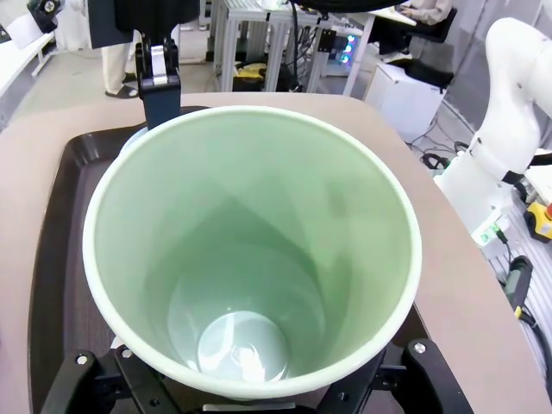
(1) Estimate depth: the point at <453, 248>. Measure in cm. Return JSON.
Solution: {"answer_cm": 30.8}
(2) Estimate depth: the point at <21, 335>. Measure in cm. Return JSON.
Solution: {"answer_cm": 17.7}
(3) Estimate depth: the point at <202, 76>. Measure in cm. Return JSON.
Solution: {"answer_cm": 215.8}
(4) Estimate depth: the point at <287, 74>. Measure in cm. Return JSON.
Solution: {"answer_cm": 185.5}
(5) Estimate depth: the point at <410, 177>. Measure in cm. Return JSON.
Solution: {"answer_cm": 37.6}
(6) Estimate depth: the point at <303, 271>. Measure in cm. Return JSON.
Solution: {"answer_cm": 15.4}
